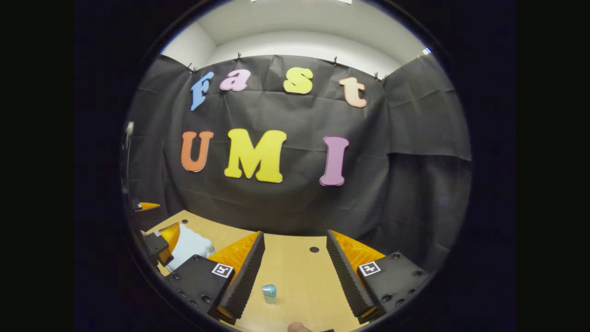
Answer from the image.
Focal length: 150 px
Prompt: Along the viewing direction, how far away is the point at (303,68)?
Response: approximately 84.2 cm

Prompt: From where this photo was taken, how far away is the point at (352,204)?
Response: approximately 85.7 cm

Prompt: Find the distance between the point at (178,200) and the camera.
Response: approximately 84.3 cm

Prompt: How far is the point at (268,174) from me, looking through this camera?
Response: approximately 79.5 cm

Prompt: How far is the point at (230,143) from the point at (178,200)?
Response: approximately 71.0 cm

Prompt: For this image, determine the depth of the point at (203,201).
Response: approximately 82.5 cm

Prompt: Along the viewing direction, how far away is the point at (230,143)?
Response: approximately 81.6 cm

